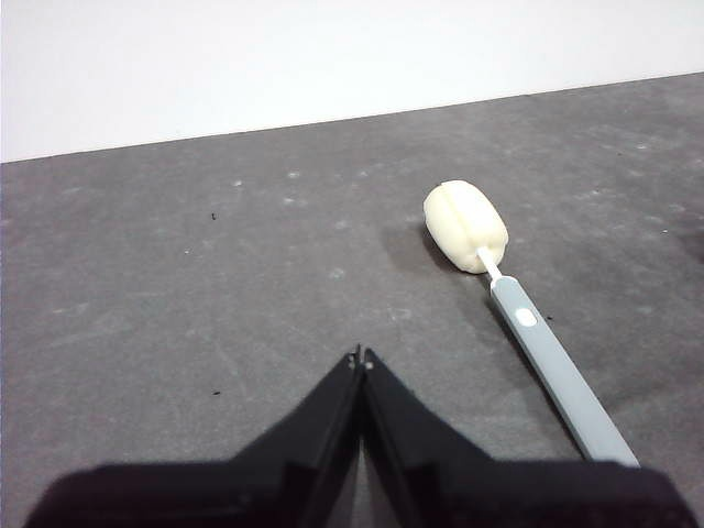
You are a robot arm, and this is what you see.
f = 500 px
**Question:** Work out how far the surface at x=514, y=375 is from the surface at x=285, y=207. [cm] Just the number.
**Answer:** 30.0

**Question:** Can you tell how far the surface at x=435, y=58 is from the camera? [cm] Just the number.
**Answer:** 75.0

**Question:** In three-dimensional space, how far apart are the surface at x=431, y=29 and the surface at x=435, y=58? [cm] Just the number.
**Answer:** 4.1

